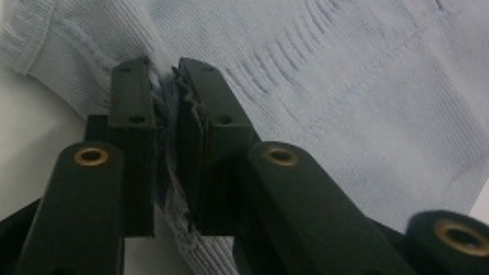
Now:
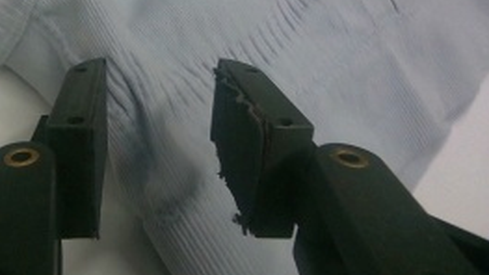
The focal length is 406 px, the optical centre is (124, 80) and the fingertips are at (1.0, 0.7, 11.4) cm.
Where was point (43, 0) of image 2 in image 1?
[65, 2]
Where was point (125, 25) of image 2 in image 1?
[150, 25]
